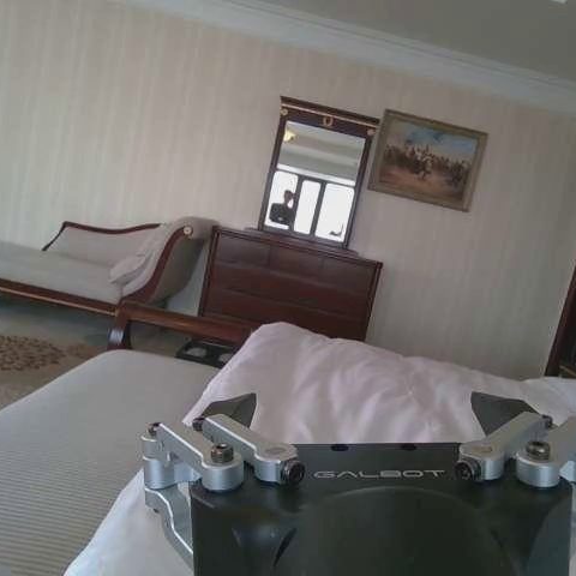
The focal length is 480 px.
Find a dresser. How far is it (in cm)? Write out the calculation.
Location: (263, 279)
Edge pixels: (207, 268), (372, 300)
Span in the image = √((372 - 207)² + (300 - 268)²) = 168 px
Real span ≈ 113.2 cm
Distance from the camera = focal length · real span / span in the image = 480 · 113.2 / 168 = 323.4 cm
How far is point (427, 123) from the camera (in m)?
3.58
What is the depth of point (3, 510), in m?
0.76
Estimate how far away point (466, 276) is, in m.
3.76
